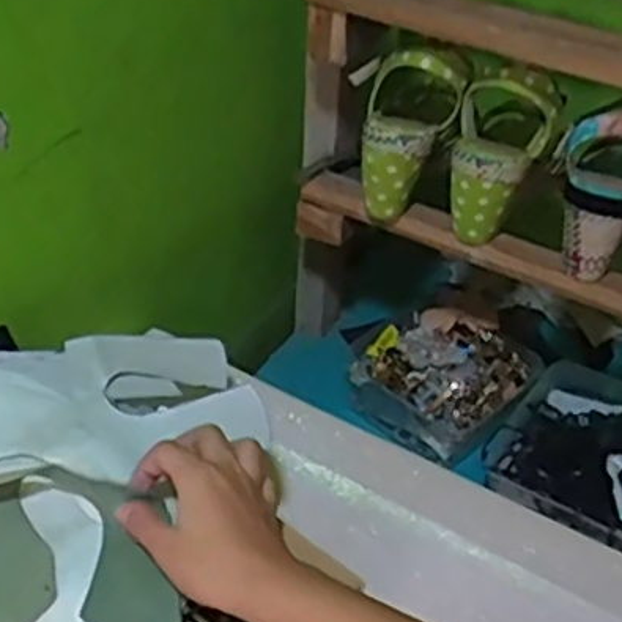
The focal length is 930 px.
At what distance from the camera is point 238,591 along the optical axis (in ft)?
1.538

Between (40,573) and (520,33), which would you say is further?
(520,33)

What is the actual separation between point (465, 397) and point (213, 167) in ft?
1.125

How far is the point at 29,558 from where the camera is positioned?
0.519 m

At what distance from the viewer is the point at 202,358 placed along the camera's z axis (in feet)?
2.371

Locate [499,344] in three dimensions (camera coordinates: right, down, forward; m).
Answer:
(0.203, 0.036, 1.009)

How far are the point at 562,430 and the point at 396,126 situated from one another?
0.352m

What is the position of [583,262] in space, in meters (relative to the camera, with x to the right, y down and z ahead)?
(0.226, -0.040, 0.782)

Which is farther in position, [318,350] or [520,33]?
[318,350]

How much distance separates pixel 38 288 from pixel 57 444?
0.185 metres

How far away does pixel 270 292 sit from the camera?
103.2 cm

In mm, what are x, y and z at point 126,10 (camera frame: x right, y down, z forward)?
(-141, -230, 720)

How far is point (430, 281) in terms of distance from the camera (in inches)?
46.81

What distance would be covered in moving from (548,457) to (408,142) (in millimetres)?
333

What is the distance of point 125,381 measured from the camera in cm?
66.8

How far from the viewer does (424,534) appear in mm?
719

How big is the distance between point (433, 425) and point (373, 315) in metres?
0.226

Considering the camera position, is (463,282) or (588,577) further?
(463,282)

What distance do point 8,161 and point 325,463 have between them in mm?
340

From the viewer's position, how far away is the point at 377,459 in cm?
75.3

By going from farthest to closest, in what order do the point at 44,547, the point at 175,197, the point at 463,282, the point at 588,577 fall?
the point at 463,282, the point at 175,197, the point at 588,577, the point at 44,547

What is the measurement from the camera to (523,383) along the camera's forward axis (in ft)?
3.194

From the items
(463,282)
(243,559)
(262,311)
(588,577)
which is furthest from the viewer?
(463,282)
